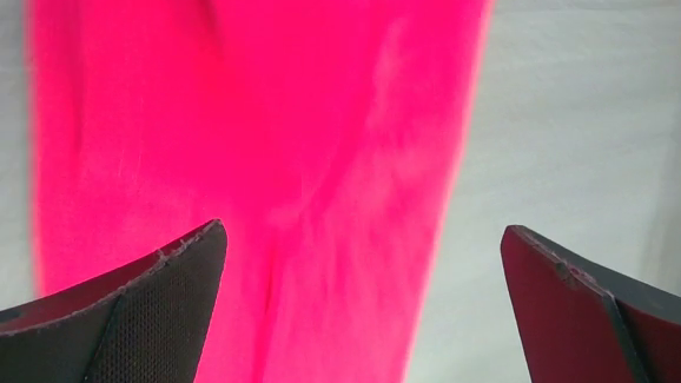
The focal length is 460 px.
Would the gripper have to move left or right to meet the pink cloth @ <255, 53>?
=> From what I can see, left.
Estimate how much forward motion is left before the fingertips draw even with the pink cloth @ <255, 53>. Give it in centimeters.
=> 9.8 cm in the pointing direction.
